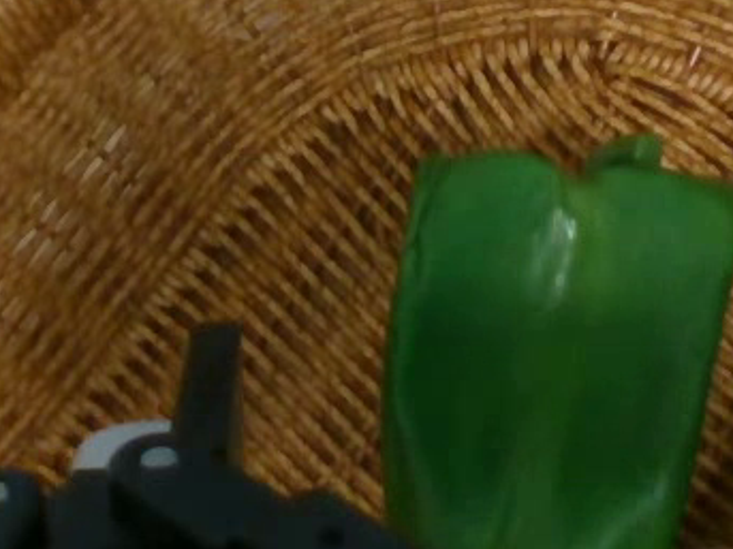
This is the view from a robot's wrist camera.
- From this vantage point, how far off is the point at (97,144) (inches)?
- 11.3 in.
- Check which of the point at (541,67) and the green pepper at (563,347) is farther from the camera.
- The point at (541,67).
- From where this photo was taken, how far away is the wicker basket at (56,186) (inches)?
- 11.3 in.
